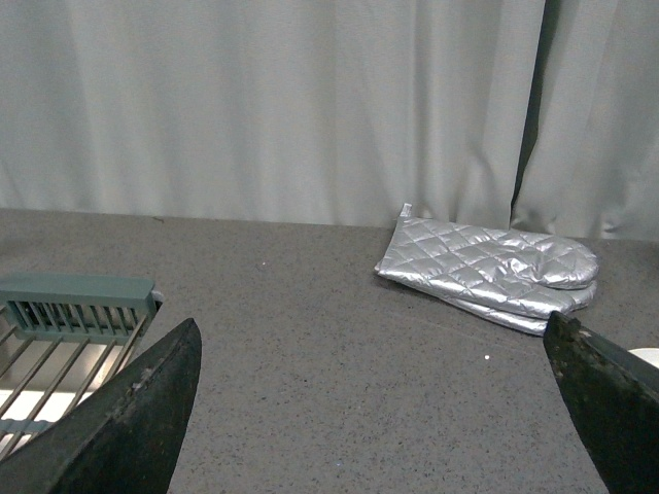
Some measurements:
* **camera range to the surface at (368, 472):** 32.9 centimetres
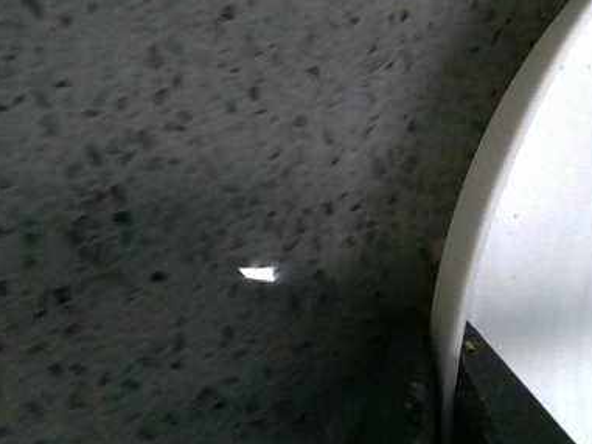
* **camera range to the surface at (442, 382):** 8.4 centimetres
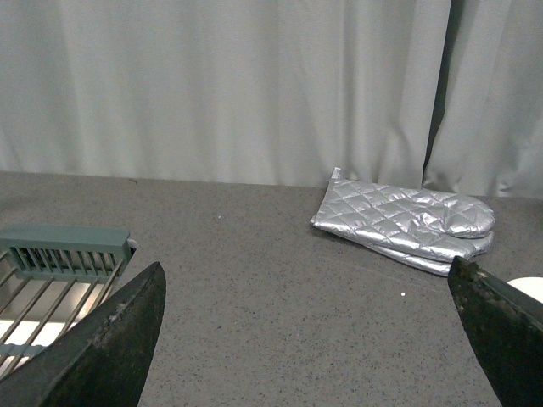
* **camera range to the surface at (223, 139):** 61.7 centimetres
